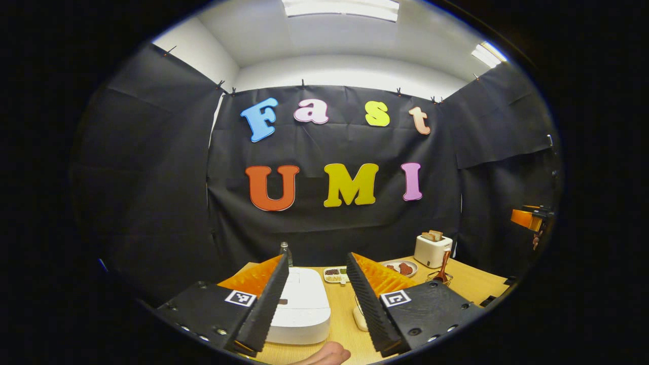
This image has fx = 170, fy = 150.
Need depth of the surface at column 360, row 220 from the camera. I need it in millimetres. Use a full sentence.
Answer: The distance from the camera to the surface at column 360, row 220 is 908 mm.
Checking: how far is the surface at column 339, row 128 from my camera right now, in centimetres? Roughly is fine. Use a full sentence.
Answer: Looking through the camera, the surface at column 339, row 128 is about 92 cm away.
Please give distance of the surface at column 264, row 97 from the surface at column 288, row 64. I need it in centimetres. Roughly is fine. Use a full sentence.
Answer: The vector from the surface at column 264, row 97 to the surface at column 288, row 64 has a length of 55 cm.
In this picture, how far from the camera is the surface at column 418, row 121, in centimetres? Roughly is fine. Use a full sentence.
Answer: Looking through the camera, the surface at column 418, row 121 is about 95 cm away.
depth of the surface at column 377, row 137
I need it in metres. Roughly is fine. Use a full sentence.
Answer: From the lens, the surface at column 377, row 137 is about 0.93 m away.
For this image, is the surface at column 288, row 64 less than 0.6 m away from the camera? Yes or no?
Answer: No.
